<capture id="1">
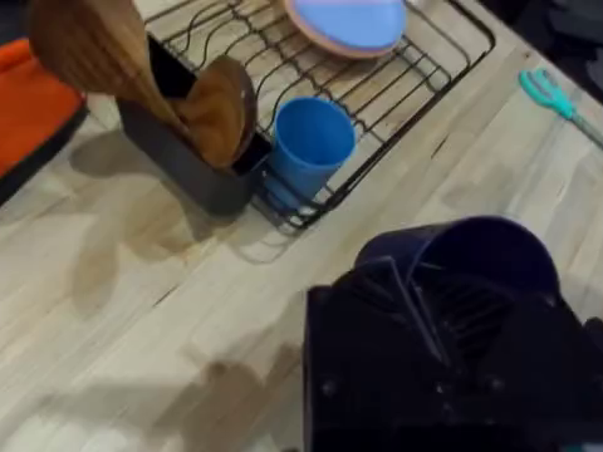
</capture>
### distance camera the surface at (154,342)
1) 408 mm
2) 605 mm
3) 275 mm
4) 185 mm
1

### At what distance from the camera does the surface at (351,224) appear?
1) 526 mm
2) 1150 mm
1

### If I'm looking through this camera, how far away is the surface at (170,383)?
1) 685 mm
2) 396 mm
2

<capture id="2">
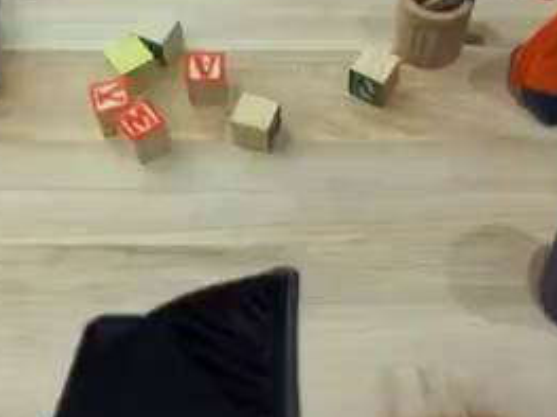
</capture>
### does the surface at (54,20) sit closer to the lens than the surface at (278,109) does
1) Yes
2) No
2

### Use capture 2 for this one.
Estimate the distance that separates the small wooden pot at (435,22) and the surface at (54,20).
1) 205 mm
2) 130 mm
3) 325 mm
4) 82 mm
3

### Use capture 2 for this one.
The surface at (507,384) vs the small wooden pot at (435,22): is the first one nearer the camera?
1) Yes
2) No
1

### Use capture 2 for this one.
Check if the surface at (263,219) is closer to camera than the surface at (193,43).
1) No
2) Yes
2

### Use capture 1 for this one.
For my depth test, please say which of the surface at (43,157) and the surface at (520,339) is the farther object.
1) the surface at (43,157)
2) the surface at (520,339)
1

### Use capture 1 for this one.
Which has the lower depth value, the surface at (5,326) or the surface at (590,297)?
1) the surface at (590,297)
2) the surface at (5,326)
2

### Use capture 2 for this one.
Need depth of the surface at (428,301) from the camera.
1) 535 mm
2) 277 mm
1

